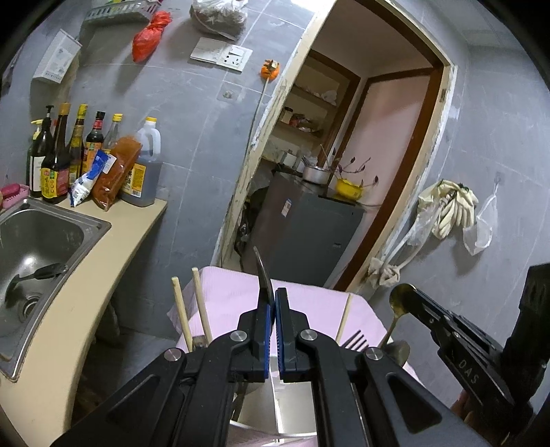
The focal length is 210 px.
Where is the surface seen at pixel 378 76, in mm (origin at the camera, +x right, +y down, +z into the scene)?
(962, -1471, 1290)

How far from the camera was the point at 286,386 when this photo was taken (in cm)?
19.6

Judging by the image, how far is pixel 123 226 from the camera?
0.415 meters

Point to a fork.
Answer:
[354,340]

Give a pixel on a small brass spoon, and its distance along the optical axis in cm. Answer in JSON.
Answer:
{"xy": [396, 296], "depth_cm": 16.1}

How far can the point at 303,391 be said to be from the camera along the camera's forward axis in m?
0.190

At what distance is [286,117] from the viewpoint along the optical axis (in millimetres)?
1723

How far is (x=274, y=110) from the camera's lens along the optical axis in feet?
1.892

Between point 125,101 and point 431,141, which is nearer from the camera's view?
point 125,101

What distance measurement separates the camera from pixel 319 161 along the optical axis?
1897 mm

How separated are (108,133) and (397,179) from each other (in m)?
1.219

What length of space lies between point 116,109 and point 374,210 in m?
1.419

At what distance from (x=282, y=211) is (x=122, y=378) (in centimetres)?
126.4

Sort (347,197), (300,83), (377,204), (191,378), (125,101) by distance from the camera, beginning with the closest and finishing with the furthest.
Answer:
(191,378), (125,101), (377,204), (347,197), (300,83)

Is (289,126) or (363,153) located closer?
(363,153)

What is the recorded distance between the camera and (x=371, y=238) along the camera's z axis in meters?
0.997

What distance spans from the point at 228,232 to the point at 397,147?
1189 millimetres

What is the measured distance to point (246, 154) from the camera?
0.623 m

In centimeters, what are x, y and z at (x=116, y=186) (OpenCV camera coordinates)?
(-41.3, -14.2, 43.9)
